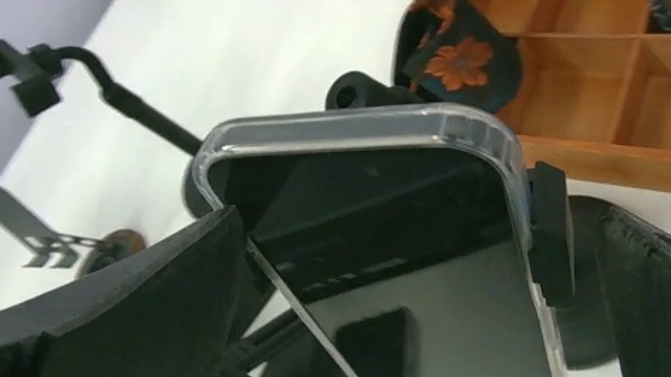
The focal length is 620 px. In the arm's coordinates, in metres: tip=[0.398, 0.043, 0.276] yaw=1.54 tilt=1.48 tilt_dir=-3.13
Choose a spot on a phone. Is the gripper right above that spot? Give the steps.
Phone: at (376, 191)
Going straight down, the gripper lands at: (418, 219)
Error right in the picture ≈ 0.000 m
Error up in the picture ≈ -0.003 m
Picture right, in the arm's axes = (cos(yaw), sin(yaw)) = (cos(1.54), sin(1.54)) = (0.031, 1.000)
Picture up, in the arm's axes = (-sin(yaw), cos(yaw)) = (-1.000, 0.031)
Move = error right * picture right + error up * picture up = 0.000 * (0.031, 1.000) + (-0.003) * (-1.000, 0.031) = (0.003, 0.000) m
Target = tip + move = (0.398, 0.043) + (0.003, 0.000) = (0.401, 0.043) m
Length of the move = sqrt(0.003^2 + 0.000^2) = 0.003 m
Lined up (within 0.02 m)? 0.003 < 0.02, so yes
